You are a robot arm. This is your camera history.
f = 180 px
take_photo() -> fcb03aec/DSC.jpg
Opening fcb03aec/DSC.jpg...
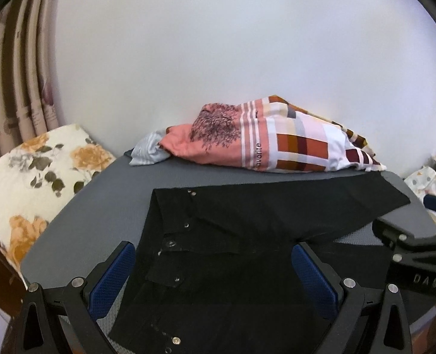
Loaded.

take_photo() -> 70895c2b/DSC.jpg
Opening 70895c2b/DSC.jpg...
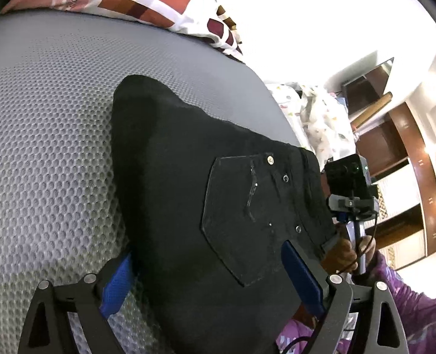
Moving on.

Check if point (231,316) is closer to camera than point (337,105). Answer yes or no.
Yes
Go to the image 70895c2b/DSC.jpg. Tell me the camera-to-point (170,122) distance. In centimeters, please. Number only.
11.8
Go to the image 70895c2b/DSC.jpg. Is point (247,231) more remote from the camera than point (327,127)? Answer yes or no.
No
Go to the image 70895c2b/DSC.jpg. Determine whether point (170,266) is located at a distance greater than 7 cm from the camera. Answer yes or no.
Yes
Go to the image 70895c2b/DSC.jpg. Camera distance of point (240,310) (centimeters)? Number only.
10.7
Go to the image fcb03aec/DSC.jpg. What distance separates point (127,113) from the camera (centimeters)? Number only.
67.0
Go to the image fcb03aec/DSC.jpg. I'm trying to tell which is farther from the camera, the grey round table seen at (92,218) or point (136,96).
point (136,96)
